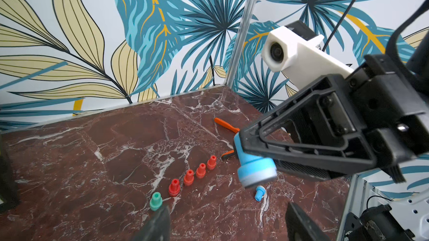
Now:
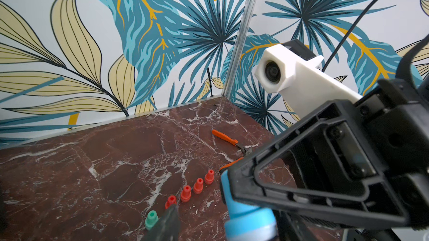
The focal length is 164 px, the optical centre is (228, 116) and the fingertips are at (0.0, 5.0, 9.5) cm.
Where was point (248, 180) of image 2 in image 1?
[254, 137]
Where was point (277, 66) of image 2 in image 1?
[280, 47]
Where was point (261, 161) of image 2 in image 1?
[265, 124]
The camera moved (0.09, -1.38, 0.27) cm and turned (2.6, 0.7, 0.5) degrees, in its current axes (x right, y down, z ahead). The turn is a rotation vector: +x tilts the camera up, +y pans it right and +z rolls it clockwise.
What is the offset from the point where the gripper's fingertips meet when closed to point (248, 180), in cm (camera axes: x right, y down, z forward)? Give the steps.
Same point in image 1: (254, 137)
Lens distortion: small, but non-square pixels can throw off triangulation
Estimated depth ≈ 8.1 cm
Right of the camera ≈ 1.0 cm
Down from the camera ≈ 3.0 cm
From the fingertips = (right, down, depth) - fingertips = (1.0, 3.0, 8.1) - (0.0, 5.0, 9.5) = (1.0, -2.0, -1.4) cm
If I closed now, would that point be between the fingertips? no
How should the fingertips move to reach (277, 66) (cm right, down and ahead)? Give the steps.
Same point in image 1: (280, 47)
Lens distortion: small, but non-square pixels can throw off triangulation
Estimated depth ≈ 14.5 cm
Right of the camera ≈ 4.3 cm
Down from the camera ≈ -4.2 cm
From the fingertips = (right, down, depth) - fingertips = (4.3, -4.2, 14.5) - (0.0, 5.0, 9.5) = (4.3, -9.2, 5.0) cm
If I closed now, would that point be between the fingertips? no
